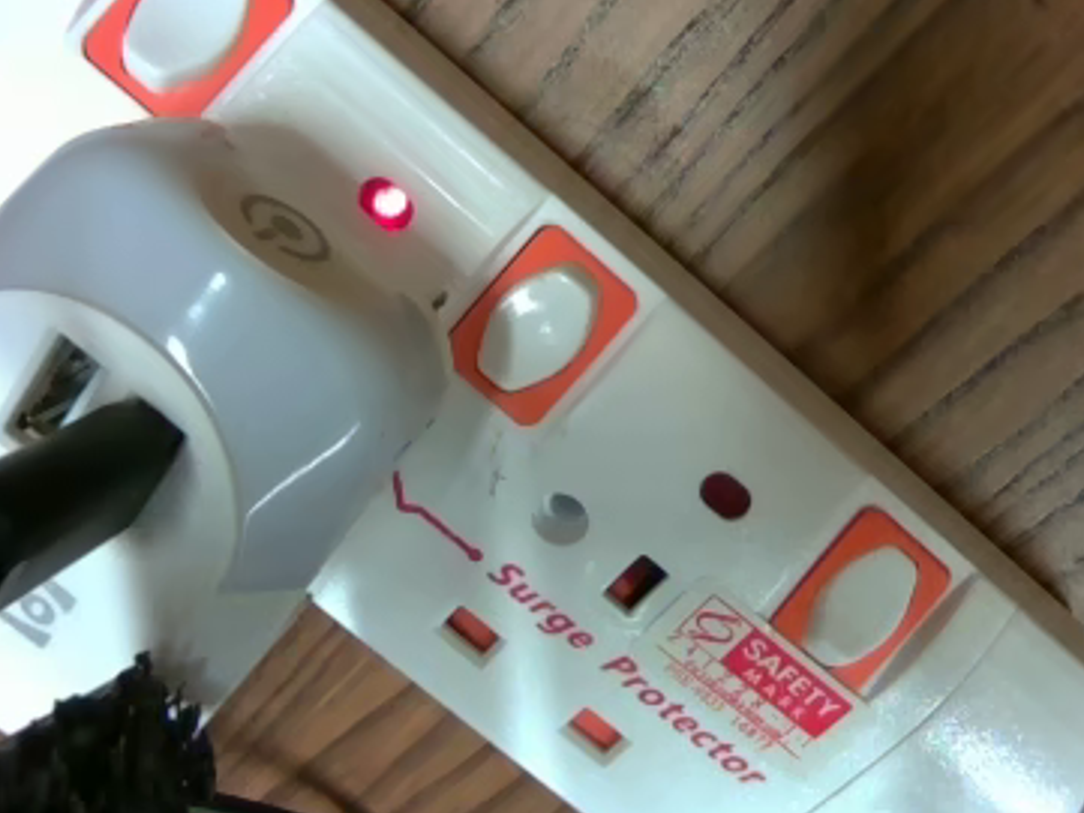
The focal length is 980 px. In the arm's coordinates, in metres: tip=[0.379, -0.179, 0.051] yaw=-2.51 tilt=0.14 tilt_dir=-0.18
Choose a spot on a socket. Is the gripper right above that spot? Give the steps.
Socket: at (713, 589)
Spot straight below the gripper: (697, 574)
Error right in the picture ≈ 0.002 m
Error up in the picture ≈ -0.002 m
Picture right, in the arm's axes = (cos(yaw), sin(yaw)) = (cos(-2.51), sin(-2.51)) = (-0.807, -0.590)
Picture up, in the arm's axes = (-sin(yaw), cos(yaw)) = (0.590, -0.807)
Move = error right * picture right + error up * picture up = 0.002 * (-0.807, -0.590) + (-0.002) * (0.590, -0.807) = (-0.003, 0.000) m
Target = tip + move = (0.379, -0.179) + (-0.003, 0.000) = (0.376, -0.179) m
Distance to move = sqrt((-0.003)^2 + 0.000^2) = 0.003 m
Lined up (within 0.02 m)? 0.003 < 0.02, so yes
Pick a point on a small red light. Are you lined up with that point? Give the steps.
Small red light: at (385, 208)
Spot straight below the gripper: (697, 574)
Error right in the picture ≈ -0.037 m
Error up in the picture ≈ 0.046 m
Picture right, in the arm's axes = (cos(yaw), sin(yaw)) = (cos(-2.51), sin(-2.51)) = (-0.807, -0.590)
Picture up, in the arm's axes = (-sin(yaw), cos(yaw)) = (0.590, -0.807)
Move = error right * picture right + error up * picture up = -0.037 * (-0.807, -0.590) + 0.046 * (0.590, -0.807) = (0.057, -0.015) m
Target = tip + move = (0.379, -0.179) + (0.057, -0.015) = (0.436, -0.194) m
Distance to move = sqrt(0.057^2 + (-0.015)^2) = 0.059 m
Lined up (within 0.02 m)? 0.059 >= 0.02, so no
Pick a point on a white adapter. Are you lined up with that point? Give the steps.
White adapter: at (268, 337)
Spot straight below the gripper: (697, 574)
Error right in the picture ≈ -0.036 m
Error up in the picture ≈ 0.039 m
Picture right, in the arm's axes = (cos(yaw), sin(yaw)) = (cos(-2.51), sin(-2.51)) = (-0.807, -0.590)
Picture up, in the arm's axes = (-sin(yaw), cos(yaw)) = (0.590, -0.807)
Move = error right * picture right + error up * picture up = -0.036 * (-0.807, -0.590) + 0.039 * (0.590, -0.807) = (0.052, -0.010) m
Target = tip + move = (0.379, -0.179) + (0.052, -0.010) = (0.431, -0.189) m
Distance to move = sqrt(0.052^2 + (-0.010)^2) = 0.053 m
Lined up (within 0.02 m)? 0.053 >= 0.02, so no
